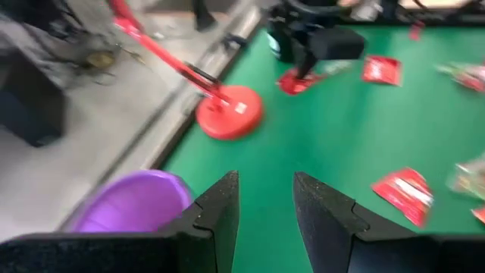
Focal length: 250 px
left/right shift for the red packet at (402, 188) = right 23 centimeters
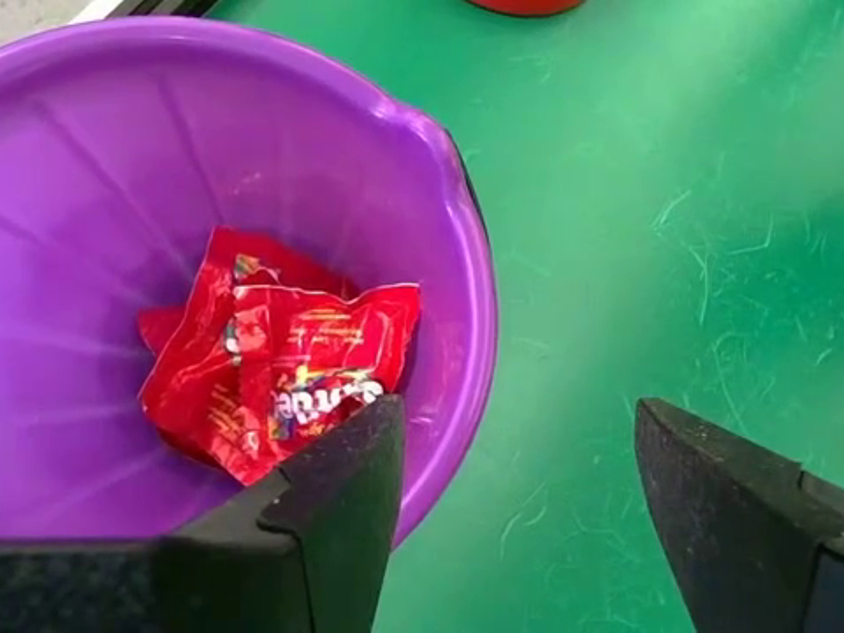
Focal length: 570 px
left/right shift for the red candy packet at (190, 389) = left 12 centimeters
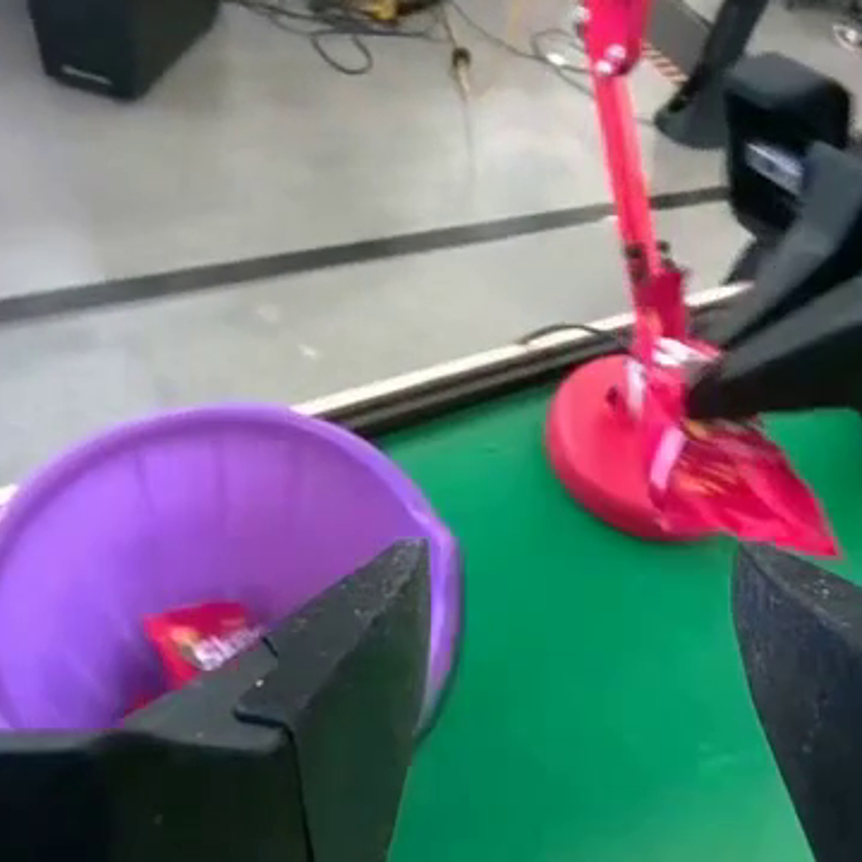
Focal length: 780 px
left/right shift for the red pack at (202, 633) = left 15 centimeters
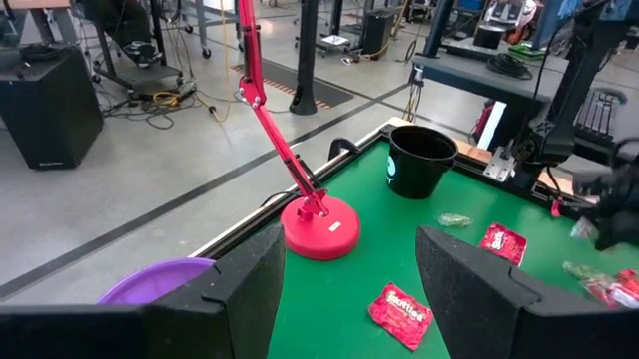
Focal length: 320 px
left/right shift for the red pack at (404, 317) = right 11 centimeters
